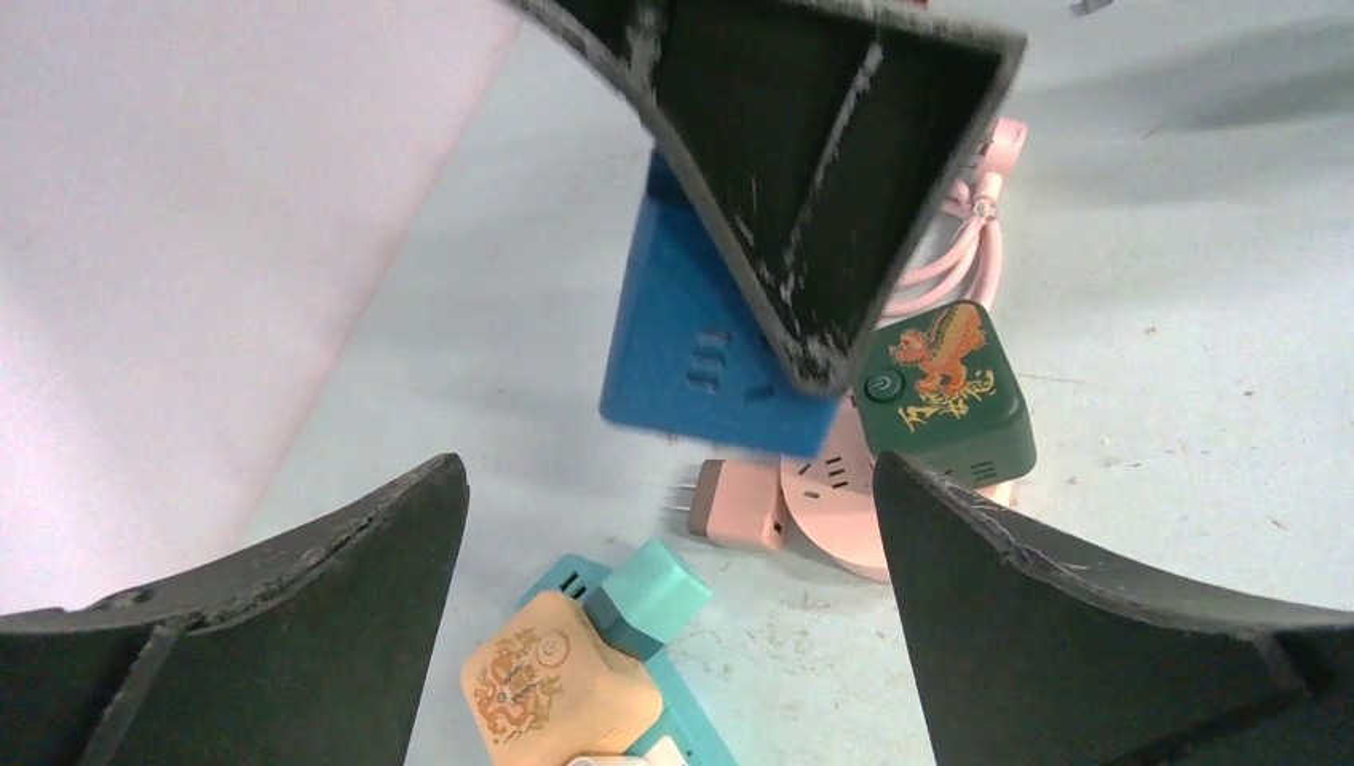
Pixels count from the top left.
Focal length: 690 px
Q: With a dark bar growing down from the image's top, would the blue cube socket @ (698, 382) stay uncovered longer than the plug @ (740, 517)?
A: no
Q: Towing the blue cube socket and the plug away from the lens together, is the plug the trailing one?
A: no
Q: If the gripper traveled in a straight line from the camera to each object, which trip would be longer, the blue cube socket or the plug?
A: the plug
